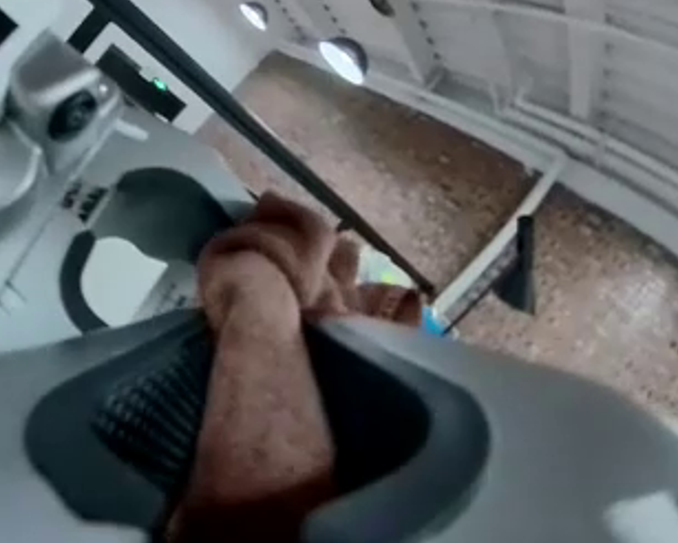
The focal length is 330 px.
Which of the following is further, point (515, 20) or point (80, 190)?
point (515, 20)

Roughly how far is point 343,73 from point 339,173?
1289 mm

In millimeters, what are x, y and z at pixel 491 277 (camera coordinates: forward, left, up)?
(2831, -1251, -91)

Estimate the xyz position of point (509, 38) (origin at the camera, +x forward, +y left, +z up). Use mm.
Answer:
(2245, -1518, 1755)

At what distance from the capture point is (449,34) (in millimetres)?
2832

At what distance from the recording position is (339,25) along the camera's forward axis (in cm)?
418.2

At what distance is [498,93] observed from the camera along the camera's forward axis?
111.41 inches

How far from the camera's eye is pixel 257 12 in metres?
3.88

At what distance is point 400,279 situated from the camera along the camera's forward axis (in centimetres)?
99.2

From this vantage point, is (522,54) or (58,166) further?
(522,54)

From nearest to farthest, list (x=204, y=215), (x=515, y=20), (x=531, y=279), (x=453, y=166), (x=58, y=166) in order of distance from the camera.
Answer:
(x=58, y=166)
(x=204, y=215)
(x=531, y=279)
(x=515, y=20)
(x=453, y=166)

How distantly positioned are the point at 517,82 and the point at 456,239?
60.14 inches

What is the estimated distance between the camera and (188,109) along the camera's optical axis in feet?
18.39

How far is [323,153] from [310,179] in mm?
3026

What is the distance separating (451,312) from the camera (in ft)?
9.51

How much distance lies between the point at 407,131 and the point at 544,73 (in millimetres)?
1597

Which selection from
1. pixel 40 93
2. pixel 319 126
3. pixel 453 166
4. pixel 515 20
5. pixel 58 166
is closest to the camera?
pixel 40 93

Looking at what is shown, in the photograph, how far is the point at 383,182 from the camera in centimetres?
360.9

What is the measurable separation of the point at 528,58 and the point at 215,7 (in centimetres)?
486.2

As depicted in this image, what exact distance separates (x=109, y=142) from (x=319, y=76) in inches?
215.53

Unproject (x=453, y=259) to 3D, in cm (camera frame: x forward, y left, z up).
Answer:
(303.6, -100.8, 7.6)

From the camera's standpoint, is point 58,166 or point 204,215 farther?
point 204,215

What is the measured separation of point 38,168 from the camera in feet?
0.24
